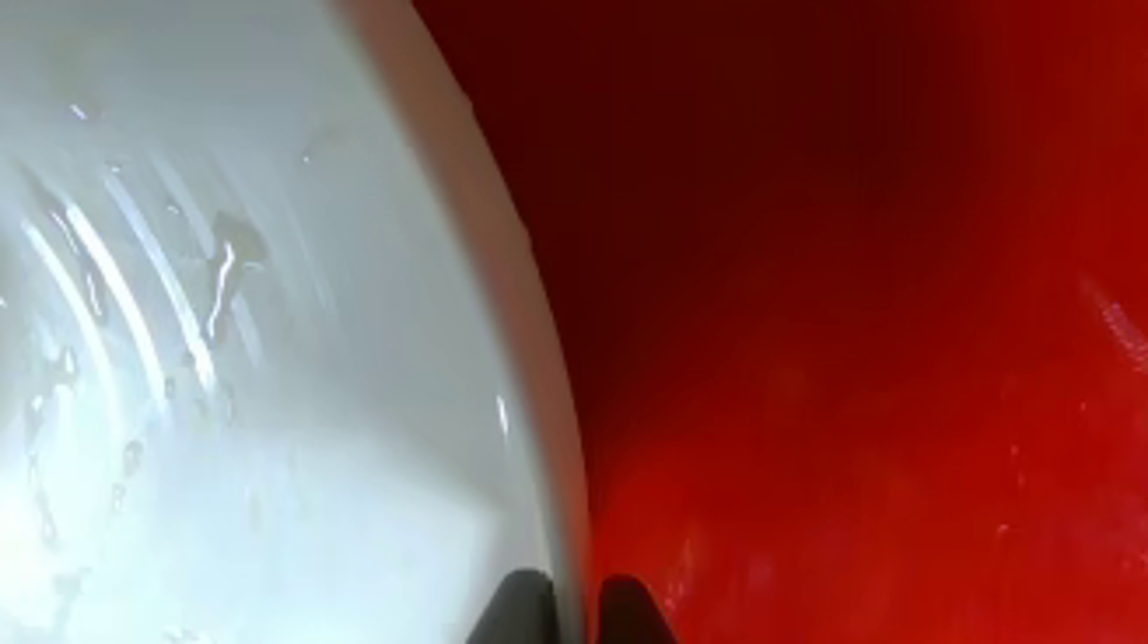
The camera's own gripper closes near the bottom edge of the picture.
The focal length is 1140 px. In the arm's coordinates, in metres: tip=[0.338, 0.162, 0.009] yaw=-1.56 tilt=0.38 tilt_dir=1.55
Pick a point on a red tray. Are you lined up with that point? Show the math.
Red tray: pixel (1142, 288)
Spot straight below the gripper: (630, 519)
Error right in the picture: about 0.038 m
Error up in the picture: about 0.033 m
Picture right, in the arm's axes = (cos(yaw), sin(yaw)) = (cos(-1.56), sin(-1.56)) = (0.011, -1.000)
Picture up, in the arm's axes = (-sin(yaw), cos(yaw)) = (1.000, 0.011)
Move = error right * picture right + error up * picture up = 0.038 * (0.011, -1.000) + 0.033 * (1.000, 0.011) = (0.033, -0.038) m
Target = tip + move = (0.338, 0.162) + (0.033, -0.038) = (0.371, 0.124) m
Distance to move = sqrt(0.033^2 + (-0.038)^2) = 0.050 m
Lined up (within 0.02 m)? 0.050 >= 0.02, so no
